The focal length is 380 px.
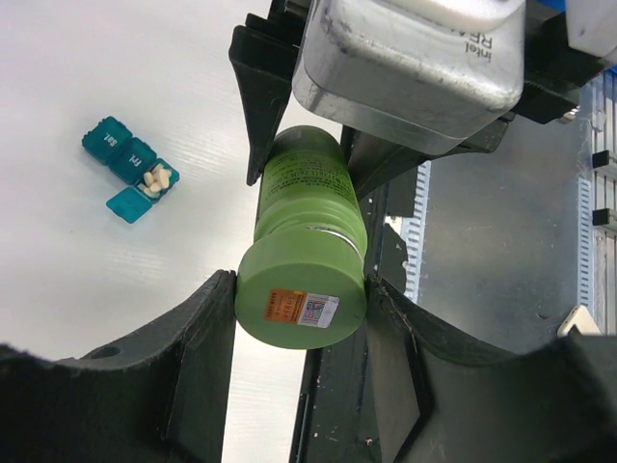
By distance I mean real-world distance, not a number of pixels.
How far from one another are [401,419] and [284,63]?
0.11 metres

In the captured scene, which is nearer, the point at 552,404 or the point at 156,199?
the point at 552,404

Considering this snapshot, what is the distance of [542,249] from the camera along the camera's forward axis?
615mm

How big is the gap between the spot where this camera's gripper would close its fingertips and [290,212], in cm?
2.7

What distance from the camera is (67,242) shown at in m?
0.35

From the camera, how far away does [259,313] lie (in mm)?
137

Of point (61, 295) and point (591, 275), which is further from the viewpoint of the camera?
point (591, 275)

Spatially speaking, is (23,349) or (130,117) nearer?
(23,349)

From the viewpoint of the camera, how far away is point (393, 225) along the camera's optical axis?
1.636ft

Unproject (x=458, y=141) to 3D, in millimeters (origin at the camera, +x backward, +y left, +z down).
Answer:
(-83, -33, -20)

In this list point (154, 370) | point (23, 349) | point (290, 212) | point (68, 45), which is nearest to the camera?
point (154, 370)

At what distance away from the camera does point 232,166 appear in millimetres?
421

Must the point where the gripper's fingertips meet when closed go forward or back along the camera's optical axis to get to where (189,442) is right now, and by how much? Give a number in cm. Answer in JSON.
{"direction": "back", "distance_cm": 7.1}

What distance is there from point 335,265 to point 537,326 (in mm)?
590

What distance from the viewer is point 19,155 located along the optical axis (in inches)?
13.40

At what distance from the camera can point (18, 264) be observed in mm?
329

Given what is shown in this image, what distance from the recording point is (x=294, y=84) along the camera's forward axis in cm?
8.1

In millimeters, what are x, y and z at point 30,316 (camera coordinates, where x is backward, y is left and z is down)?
(-327, 244, 73)

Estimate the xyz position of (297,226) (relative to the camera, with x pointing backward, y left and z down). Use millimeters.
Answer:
(-142, 4, -3)

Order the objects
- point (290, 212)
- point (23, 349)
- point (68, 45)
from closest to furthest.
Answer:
point (290, 212)
point (23, 349)
point (68, 45)

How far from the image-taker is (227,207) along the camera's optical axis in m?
0.41

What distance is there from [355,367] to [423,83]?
1.395 feet

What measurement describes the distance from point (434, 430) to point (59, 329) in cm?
36.8

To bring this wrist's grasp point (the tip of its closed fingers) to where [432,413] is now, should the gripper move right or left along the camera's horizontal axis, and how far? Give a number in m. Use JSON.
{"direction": "right", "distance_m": 0.024}

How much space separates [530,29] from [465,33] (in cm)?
1.6

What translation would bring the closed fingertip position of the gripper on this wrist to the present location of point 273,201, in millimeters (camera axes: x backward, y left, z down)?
(-13, 12, -32)

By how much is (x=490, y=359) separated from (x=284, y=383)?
38.1 cm
